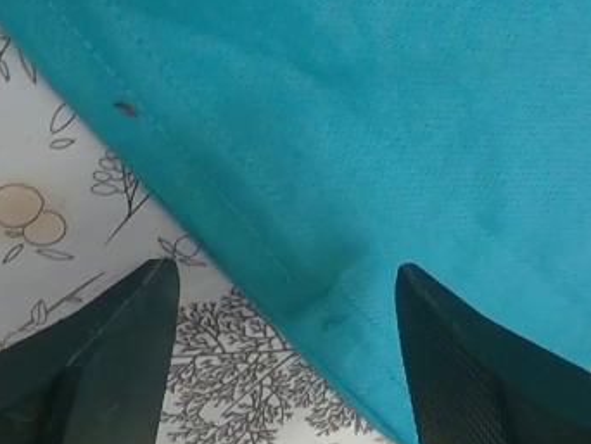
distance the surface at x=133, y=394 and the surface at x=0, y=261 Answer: 0.048 m
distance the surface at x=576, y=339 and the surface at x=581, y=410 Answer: 0.143 m
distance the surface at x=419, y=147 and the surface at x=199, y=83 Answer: 0.053 m
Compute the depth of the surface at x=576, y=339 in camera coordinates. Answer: 0.203 m
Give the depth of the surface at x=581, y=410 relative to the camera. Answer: 0.072 m
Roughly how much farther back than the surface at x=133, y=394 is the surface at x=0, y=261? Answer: 0.026 m
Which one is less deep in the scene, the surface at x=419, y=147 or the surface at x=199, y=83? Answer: The surface at x=199, y=83
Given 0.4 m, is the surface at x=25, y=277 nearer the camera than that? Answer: Yes
